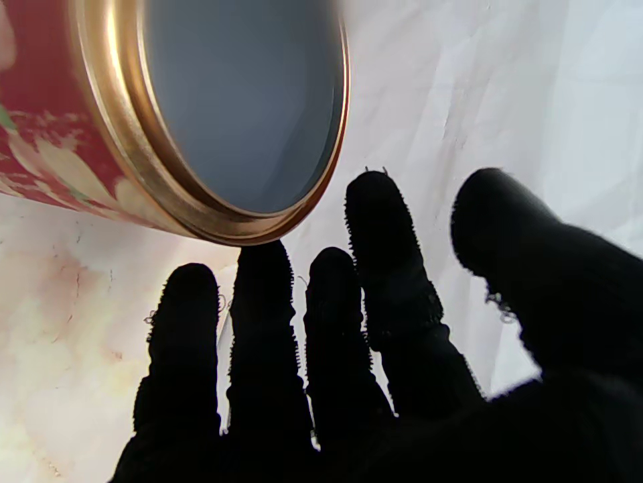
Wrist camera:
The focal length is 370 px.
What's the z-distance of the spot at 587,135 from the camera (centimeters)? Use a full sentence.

The spot at 587,135 lies at roughly 23.4 centimeters from the camera.

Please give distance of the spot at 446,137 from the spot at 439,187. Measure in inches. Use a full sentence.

The spot at 446,137 and the spot at 439,187 sit about 1.8 inches from each other.

